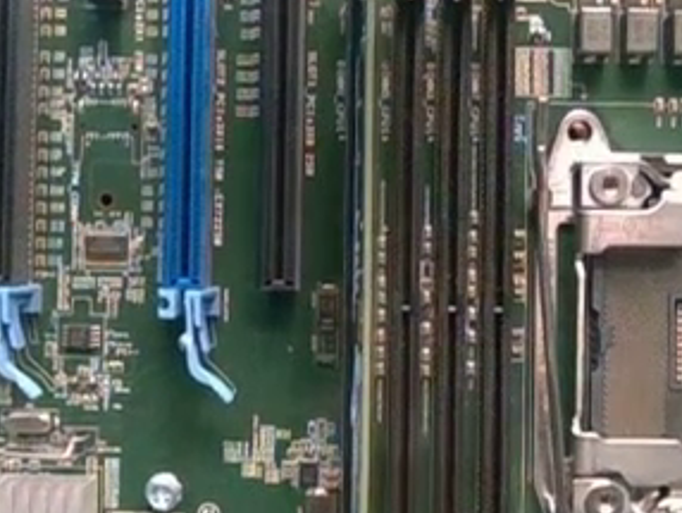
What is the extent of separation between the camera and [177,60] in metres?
0.207

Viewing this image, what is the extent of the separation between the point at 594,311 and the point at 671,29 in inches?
2.59

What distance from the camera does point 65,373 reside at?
0.701ft

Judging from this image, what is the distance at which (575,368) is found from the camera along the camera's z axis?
0.693 ft

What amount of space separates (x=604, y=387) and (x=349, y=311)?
0.196 feet

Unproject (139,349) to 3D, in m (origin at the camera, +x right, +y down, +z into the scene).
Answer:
(-0.046, 0.021, 0.214)

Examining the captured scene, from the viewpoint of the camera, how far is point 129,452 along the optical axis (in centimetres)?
21.3

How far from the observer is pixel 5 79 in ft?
0.678

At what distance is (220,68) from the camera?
0.214 m

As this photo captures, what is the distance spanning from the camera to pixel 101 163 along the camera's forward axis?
214 mm

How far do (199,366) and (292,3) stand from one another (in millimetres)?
82

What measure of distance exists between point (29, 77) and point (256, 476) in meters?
0.104

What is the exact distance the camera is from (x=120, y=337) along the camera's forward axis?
8.41 inches

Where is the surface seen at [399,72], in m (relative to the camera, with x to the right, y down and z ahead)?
(0.013, -0.042, 0.213)

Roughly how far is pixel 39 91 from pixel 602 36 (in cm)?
12.8

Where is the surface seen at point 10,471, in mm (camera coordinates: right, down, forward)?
(-75, 49, 213)

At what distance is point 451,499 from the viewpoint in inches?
8.30
